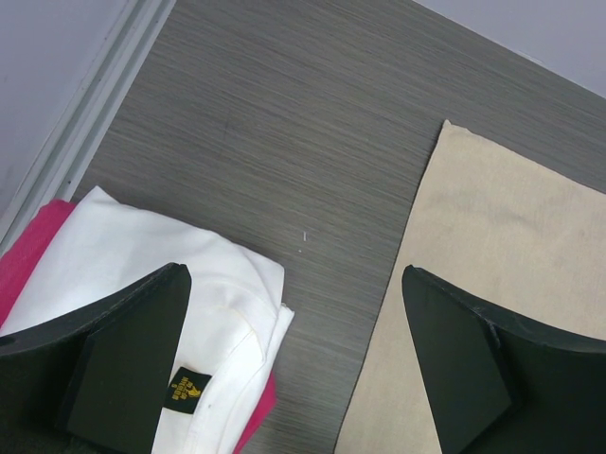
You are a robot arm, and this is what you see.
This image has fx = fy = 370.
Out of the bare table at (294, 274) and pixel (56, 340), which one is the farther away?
the bare table at (294, 274)

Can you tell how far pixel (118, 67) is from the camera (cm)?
around 43.9 cm

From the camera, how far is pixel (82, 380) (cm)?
around 7.6 cm

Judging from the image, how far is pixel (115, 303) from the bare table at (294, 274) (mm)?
around 321 mm

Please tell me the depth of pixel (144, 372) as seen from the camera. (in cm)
around 10.6 cm

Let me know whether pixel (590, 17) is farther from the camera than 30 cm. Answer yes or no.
yes

